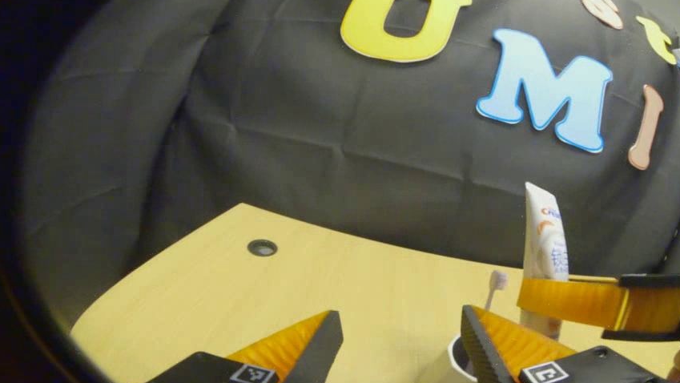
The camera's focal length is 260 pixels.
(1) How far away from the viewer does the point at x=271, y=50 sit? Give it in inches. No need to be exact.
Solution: 25 inches
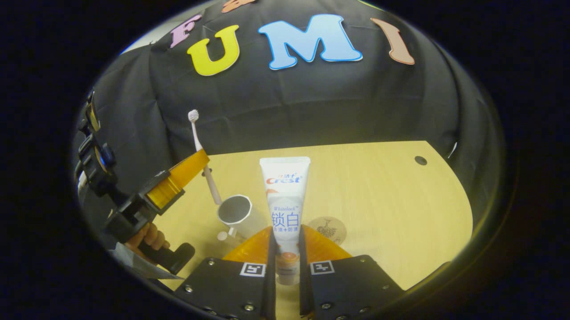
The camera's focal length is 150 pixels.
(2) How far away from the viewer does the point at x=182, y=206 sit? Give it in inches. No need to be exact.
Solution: 16 inches
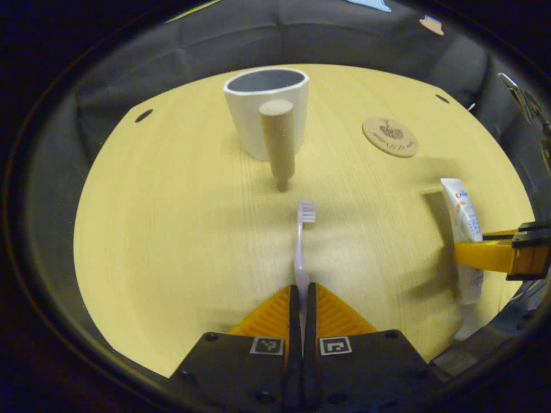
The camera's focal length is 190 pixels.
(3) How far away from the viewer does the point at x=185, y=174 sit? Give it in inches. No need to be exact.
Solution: 8 inches
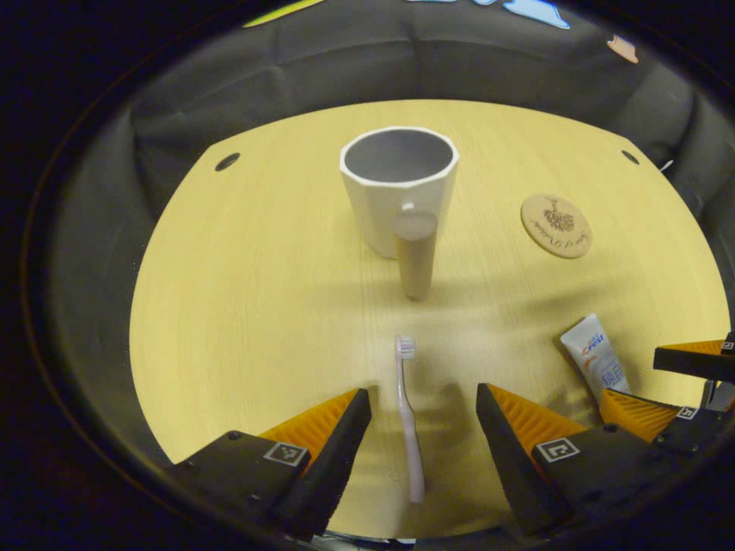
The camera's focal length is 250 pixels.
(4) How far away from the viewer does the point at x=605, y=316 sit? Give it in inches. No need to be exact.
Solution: 6 inches
